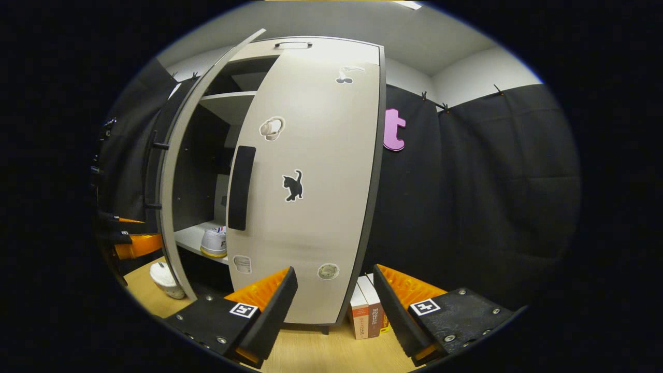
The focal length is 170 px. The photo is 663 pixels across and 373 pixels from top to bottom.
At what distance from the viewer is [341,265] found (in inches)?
11.02

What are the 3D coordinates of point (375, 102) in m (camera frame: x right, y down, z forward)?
(0.086, -0.201, 0.281)

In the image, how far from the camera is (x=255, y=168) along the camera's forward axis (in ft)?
0.800

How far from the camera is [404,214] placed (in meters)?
0.797

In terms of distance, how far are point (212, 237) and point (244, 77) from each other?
1.950ft

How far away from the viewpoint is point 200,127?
351 mm

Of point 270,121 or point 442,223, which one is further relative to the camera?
point 442,223

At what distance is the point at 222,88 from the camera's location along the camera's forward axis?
363 millimetres

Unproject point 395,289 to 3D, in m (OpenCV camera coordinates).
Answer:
(0.045, 0.079, 0.091)

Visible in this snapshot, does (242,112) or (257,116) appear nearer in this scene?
(257,116)

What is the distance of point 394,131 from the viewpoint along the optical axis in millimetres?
823

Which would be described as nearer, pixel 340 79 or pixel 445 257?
pixel 340 79

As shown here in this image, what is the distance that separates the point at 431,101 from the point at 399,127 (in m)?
0.465

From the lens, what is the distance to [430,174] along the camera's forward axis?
2.673ft

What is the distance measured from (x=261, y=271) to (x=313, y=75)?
44.3 centimetres

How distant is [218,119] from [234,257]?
1.702ft

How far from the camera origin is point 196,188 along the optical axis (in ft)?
1.354
